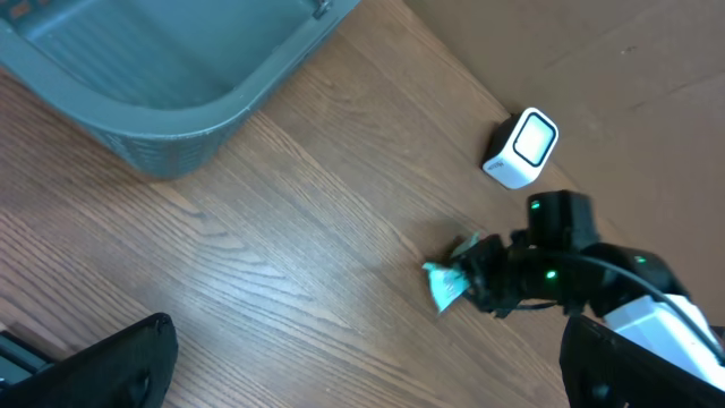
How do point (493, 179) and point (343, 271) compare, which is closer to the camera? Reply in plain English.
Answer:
The closer one is point (343, 271).
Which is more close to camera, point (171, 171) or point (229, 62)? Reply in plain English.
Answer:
It's point (171, 171).
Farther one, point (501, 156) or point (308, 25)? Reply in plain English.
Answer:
My answer is point (501, 156).
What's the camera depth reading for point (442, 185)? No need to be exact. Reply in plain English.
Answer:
That's 64 centimeters.
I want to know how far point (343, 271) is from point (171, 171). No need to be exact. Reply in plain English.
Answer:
Looks like 26 centimeters.
